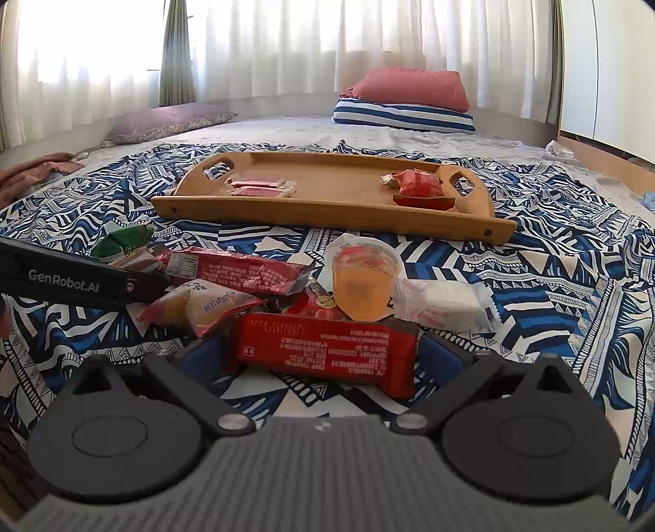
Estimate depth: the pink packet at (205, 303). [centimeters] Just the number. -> 15.2
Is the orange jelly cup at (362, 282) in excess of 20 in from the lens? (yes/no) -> no
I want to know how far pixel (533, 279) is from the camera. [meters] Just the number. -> 0.205
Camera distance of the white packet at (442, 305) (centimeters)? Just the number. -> 15.8
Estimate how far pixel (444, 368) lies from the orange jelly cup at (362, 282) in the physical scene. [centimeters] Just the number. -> 8.1
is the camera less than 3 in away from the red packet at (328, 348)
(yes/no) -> no
